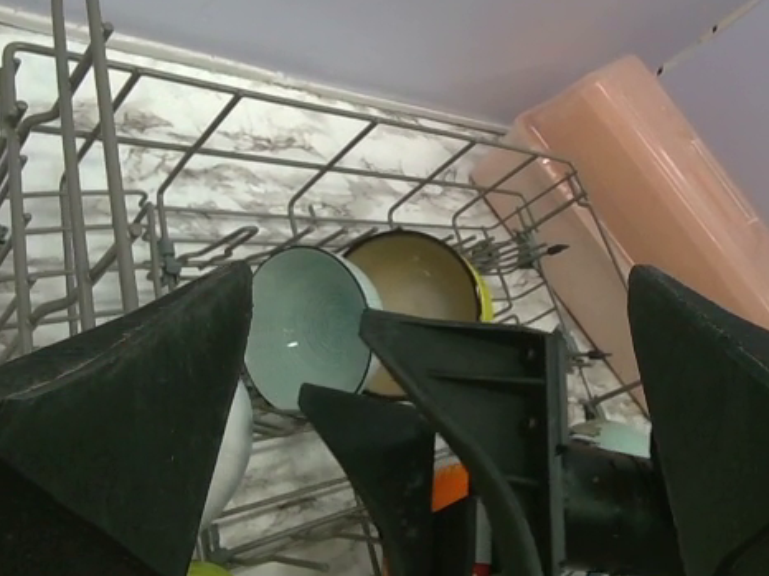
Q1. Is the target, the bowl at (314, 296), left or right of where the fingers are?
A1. left

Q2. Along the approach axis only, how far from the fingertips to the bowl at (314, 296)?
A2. 14.6 cm

